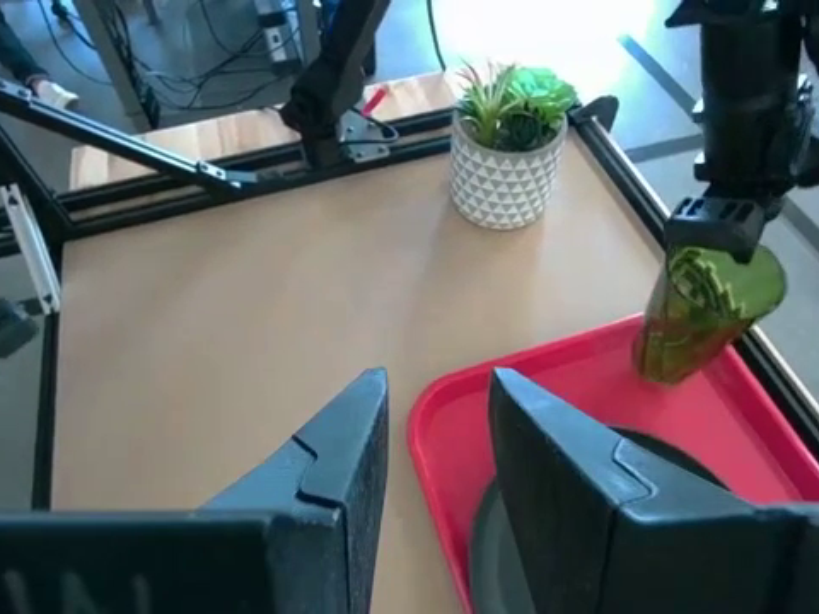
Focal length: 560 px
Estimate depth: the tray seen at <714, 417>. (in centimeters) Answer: ~56.7 cm.
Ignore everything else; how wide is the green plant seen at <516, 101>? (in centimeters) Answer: ~12.0 cm.
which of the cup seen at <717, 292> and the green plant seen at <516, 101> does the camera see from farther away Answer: The green plant.
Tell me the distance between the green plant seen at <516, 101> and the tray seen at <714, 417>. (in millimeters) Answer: ~391 mm.
